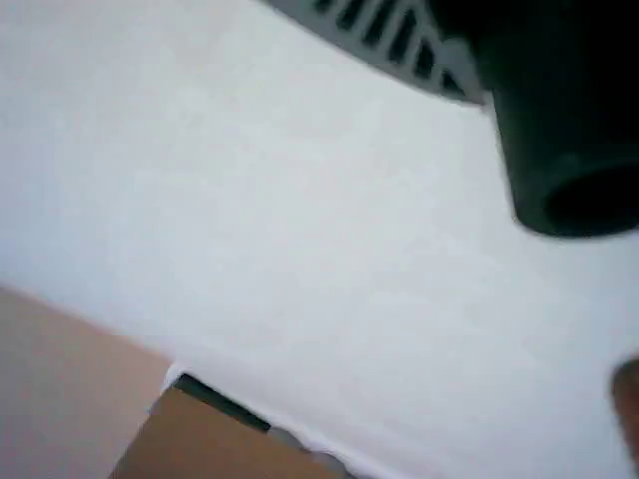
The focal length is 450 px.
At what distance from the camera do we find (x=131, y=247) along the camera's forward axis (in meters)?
0.262

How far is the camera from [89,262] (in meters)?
0.257

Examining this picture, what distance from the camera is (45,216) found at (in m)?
0.261

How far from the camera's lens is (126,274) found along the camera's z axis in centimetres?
25.7
